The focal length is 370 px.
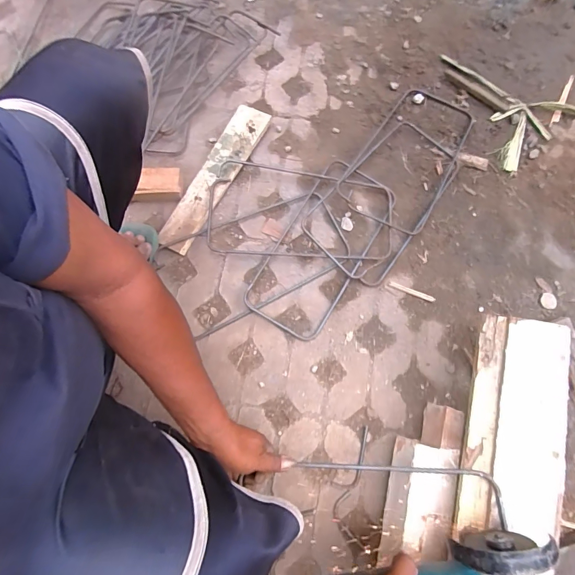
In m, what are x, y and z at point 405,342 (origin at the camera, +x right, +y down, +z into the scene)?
(0.217, 0.099, 0.666)

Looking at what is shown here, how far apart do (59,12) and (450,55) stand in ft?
3.082

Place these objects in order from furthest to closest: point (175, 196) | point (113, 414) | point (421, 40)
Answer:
point (421, 40) > point (175, 196) > point (113, 414)

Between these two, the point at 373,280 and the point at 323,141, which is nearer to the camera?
the point at 373,280

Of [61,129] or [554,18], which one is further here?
[554,18]

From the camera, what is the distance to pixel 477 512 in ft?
1.589

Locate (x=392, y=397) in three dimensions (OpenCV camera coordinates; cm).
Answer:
(18.5, 19.0, 64.6)

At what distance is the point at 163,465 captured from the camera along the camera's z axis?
0.349 metres

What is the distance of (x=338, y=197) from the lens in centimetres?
72.2

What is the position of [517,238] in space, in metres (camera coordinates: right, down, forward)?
(0.449, -0.097, 0.689)

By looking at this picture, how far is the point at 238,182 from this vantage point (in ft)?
2.466

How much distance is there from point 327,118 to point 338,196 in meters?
0.204

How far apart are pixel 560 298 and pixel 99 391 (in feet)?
2.472

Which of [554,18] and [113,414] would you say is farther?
[554,18]

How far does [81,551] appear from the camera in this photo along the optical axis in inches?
11.97

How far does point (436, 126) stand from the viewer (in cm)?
76.4

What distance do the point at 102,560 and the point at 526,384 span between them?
51.7 cm

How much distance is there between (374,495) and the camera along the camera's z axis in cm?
59.5

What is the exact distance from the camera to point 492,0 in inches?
32.22

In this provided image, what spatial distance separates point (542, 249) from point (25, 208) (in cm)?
79.1

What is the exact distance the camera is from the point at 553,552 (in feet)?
1.242

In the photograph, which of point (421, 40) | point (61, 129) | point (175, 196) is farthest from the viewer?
point (421, 40)

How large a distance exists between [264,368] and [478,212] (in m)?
0.521
